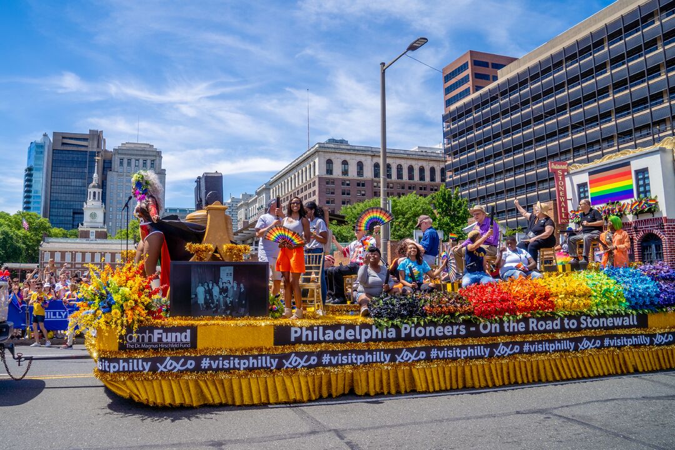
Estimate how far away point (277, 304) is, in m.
7.188
